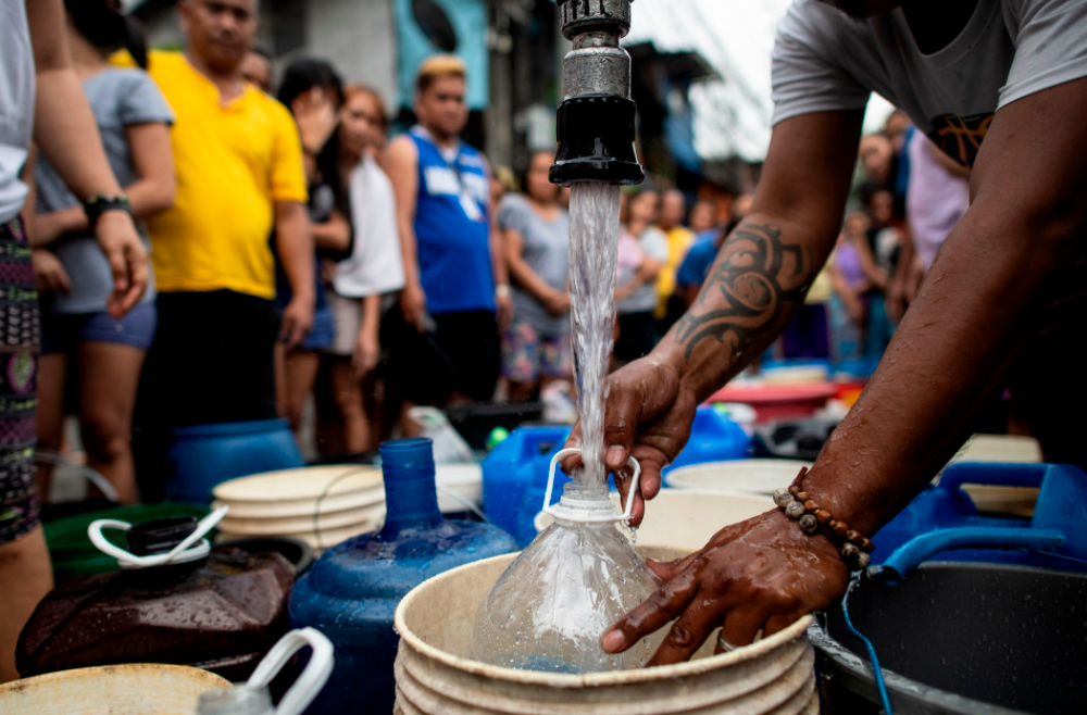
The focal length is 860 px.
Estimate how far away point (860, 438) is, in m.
0.668
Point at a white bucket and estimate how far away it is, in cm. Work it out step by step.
Location: (596, 694)
Opposite edges: (400, 649), (814, 688)
Size in the image = √((814 - 400)² + (688 - 649)²) = 416 px
Real size ≈ 26.1 cm
Distance from the camera = focal length × real size / size in the image = 860 × 26.1 / 416 = 54.0 cm
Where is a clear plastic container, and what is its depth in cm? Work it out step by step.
Location: (566, 593)
Opposite edges: (521, 667), (627, 500)
Size in the image = √((627 - 521)² + (667 - 500)²) = 198 px
Real size ≈ 15.6 cm
Distance from the camera = focal length × real size / size in the image = 860 × 15.6 / 198 = 67.8 cm
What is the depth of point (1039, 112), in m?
0.675
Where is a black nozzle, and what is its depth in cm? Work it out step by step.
Location: (597, 141)
Opposite edges: (595, 95), (598, 180)
Size in the image = √((598 - 595)² + (180 - 95)²) = 85 px
Real size ≈ 6.6 cm
Distance from the camera = focal length × real size / size in the image = 860 × 6.6 / 85 = 66.8 cm
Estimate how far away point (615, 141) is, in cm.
66.7
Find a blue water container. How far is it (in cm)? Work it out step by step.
Location: (384, 580)
Opposite edges: (316, 713), (429, 441)
Size in the image = √((429 - 316)² + (713 - 441)²) = 295 px
Real size ≈ 27.9 cm
Distance from the camera = focal length × real size / size in the image = 860 × 27.9 / 295 = 81.3 cm
